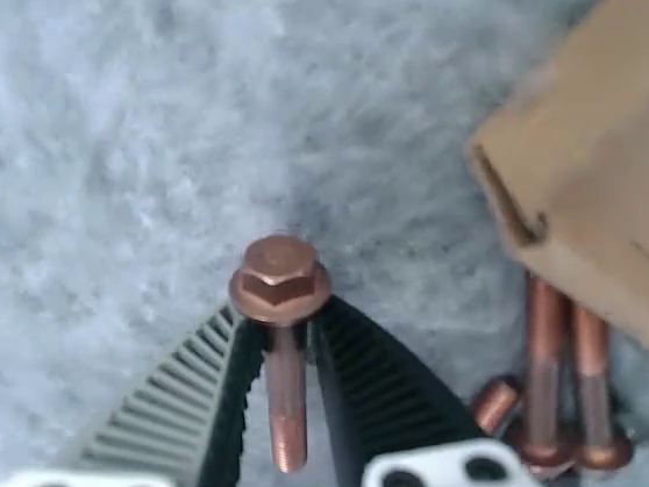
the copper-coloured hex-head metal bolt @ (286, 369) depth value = 12.4 cm
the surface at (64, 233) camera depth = 13.0 cm
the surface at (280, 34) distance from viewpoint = 10.1 cm
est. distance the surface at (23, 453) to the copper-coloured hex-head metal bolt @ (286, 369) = 11.5 cm
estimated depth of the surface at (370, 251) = 12.9 cm
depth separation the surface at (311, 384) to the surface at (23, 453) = 3.1 cm
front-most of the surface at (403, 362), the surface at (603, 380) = the surface at (403, 362)
